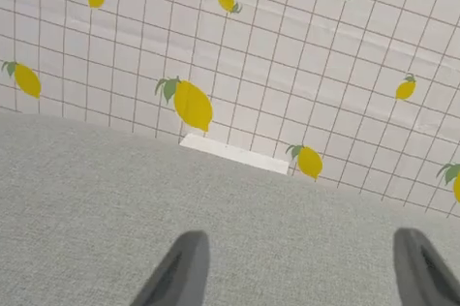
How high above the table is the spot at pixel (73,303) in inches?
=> About 0 inches.
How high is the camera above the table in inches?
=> About 8 inches.
